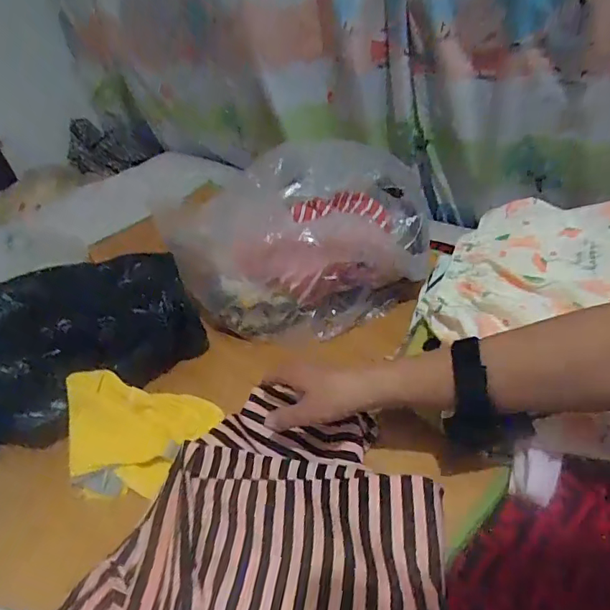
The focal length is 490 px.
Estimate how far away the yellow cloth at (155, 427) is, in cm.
53.8
